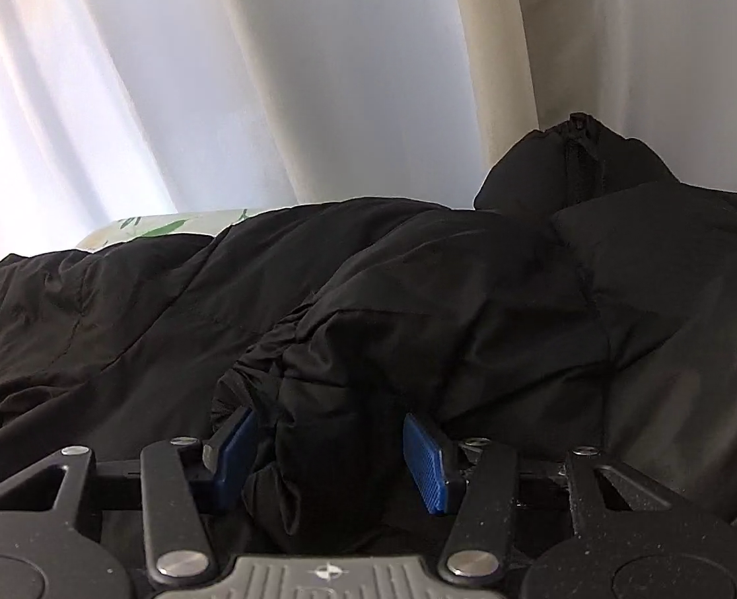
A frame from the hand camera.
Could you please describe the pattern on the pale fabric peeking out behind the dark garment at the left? Green leaf-like shapes
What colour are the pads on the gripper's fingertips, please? Blue
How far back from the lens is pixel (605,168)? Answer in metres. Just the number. 0.273
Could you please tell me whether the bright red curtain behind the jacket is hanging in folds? The curtain does hang in folds, but it is whitish rather than bright red.
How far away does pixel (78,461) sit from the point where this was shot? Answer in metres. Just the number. 0.076
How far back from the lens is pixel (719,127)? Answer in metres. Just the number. 0.340
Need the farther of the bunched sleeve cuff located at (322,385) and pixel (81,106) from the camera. pixel (81,106)
